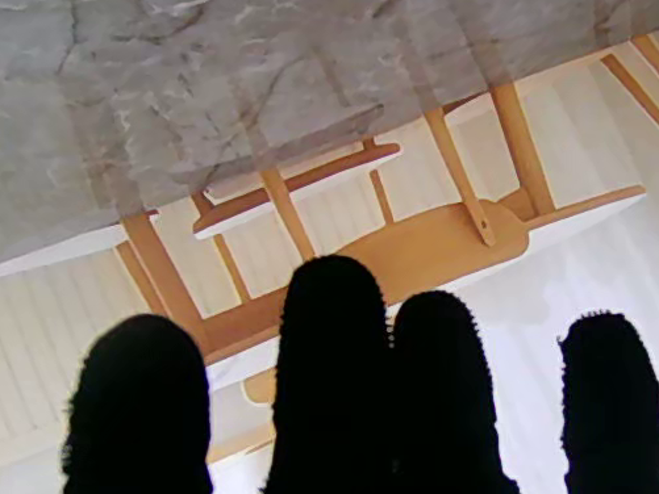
### How much distance separates the camera from pixel <225, 296>?
Approx. 52.4cm.

### Which is at less depth: pixel <320, 8> or pixel <454, 95>?
Pixel <320, 8>.

### Identify the one closer to the camera: pixel <66, 268> or pixel <529, 444>.
Pixel <529, 444>.

### What's the spatial distance between pixel <454, 95> and pixel <66, 268>?
Approx. 28.6cm.

### How far from the camera would you say pixel <568, 58> is?
Approx. 52.0cm.

### Find the distance between pixel <638, 149> and the camera.
Approx. 50.3cm.

### Compute the norm of the vector from pixel <529, 444> to pixel <225, 296>.
Approx. 23.1cm.

